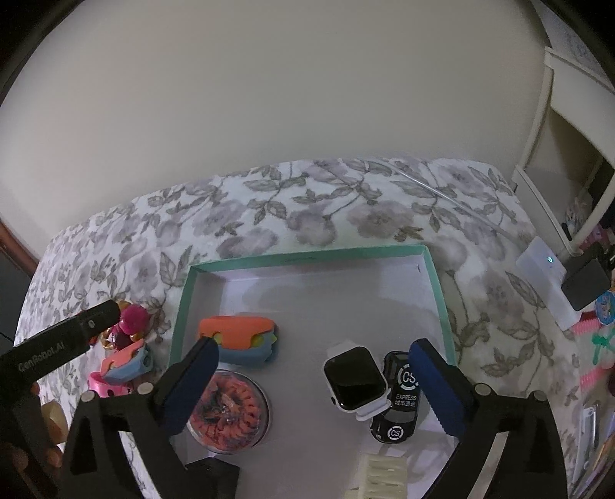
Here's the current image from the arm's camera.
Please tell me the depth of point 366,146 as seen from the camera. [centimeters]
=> 32.6cm
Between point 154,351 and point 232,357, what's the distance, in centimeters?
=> 11.2cm
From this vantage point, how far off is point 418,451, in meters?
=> 0.132m
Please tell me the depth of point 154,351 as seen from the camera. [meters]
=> 0.207m
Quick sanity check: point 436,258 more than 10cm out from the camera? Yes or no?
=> yes
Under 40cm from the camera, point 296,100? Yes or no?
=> yes
